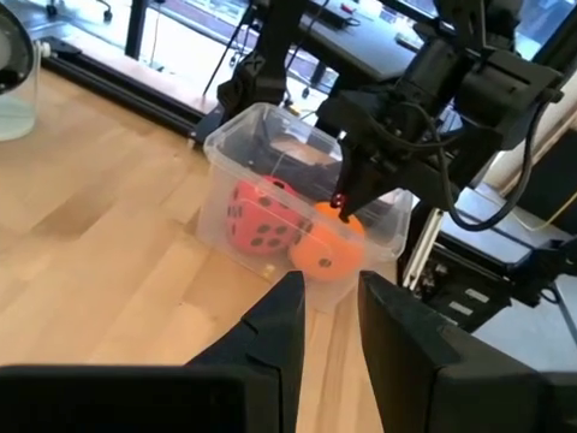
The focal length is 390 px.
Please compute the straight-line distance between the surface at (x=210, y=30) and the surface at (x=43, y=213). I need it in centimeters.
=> 349.3
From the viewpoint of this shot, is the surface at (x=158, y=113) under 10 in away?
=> no
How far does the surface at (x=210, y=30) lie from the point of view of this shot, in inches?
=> 138.1
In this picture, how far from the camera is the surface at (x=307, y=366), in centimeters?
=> 46.3
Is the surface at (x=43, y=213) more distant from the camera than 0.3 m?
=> yes
